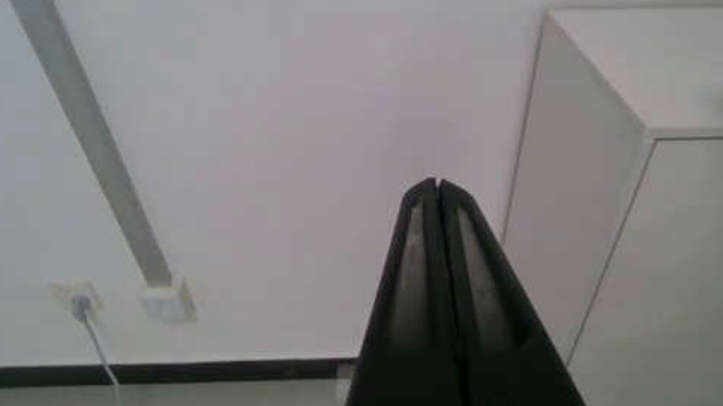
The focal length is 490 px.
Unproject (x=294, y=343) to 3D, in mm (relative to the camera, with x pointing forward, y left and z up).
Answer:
(1019, 141, -297)

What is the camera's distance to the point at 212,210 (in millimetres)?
804

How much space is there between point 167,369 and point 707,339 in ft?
3.248

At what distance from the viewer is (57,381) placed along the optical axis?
1063 mm

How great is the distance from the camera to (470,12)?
2.061 feet

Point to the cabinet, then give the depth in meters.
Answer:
(698, 167), 0.395 meters

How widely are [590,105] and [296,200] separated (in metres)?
0.471

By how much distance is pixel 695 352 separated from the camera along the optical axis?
58.9 cm

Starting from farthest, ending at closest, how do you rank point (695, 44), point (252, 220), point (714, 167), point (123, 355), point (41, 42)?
1. point (123, 355)
2. point (252, 220)
3. point (41, 42)
4. point (695, 44)
5. point (714, 167)

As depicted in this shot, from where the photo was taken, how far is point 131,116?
0.706 m

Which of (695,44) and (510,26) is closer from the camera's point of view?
(695,44)

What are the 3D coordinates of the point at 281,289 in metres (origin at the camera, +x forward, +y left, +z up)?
(0.921, 0.152, -0.165)

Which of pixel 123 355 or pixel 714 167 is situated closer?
pixel 714 167

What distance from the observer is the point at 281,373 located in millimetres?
1062

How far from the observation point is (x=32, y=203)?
2.589 feet

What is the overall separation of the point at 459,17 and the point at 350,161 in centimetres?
26.0

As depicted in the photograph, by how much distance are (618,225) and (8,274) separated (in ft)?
3.193

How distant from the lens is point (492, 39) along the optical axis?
0.647m
